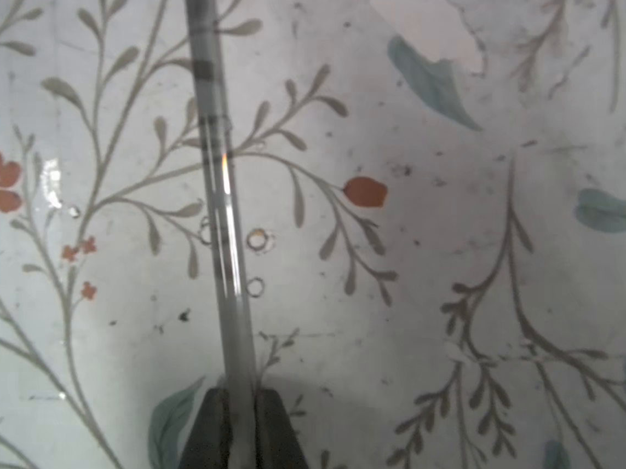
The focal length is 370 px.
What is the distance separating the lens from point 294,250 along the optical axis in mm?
98

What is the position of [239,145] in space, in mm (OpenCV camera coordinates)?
(-19, -22, 92)

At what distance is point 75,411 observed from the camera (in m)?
0.09

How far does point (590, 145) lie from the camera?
11.2 cm

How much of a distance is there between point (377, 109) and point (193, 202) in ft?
0.17

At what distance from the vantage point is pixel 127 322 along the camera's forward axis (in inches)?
3.58

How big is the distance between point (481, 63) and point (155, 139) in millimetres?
86

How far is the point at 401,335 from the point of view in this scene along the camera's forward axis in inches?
4.21

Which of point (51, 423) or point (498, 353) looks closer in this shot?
point (51, 423)

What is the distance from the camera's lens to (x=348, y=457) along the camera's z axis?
10.8 centimetres

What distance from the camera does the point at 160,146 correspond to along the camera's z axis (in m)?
0.09

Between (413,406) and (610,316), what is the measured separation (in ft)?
0.19

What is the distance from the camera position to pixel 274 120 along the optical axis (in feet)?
0.30

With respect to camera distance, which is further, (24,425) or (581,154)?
(581,154)

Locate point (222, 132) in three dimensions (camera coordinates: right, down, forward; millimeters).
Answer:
(-24, -25, 90)

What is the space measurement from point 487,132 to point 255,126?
0.06 metres

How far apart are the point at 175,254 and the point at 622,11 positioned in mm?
131

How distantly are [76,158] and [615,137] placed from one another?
0.14 metres

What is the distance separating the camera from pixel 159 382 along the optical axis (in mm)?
94

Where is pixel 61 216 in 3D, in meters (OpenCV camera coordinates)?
(-0.065, -0.004, 0.084)
